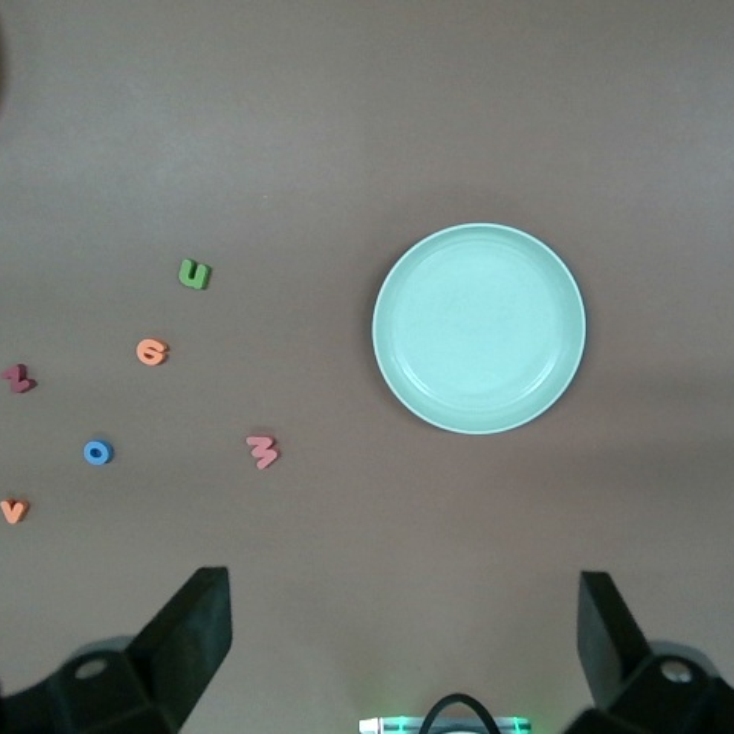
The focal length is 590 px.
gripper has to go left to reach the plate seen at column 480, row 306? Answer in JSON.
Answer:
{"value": false}
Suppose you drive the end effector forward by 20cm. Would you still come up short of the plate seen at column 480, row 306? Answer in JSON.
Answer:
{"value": true}
